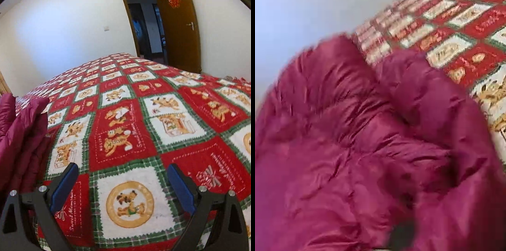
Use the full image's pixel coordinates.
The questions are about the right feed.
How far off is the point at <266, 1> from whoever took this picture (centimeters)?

197.1 cm

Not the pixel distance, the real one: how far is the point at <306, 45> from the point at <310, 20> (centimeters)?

20.1 cm

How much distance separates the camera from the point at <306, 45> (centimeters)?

216.6 cm

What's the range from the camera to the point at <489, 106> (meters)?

0.272 m

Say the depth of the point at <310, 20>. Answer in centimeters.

210.3 cm

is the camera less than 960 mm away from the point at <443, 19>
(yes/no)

yes

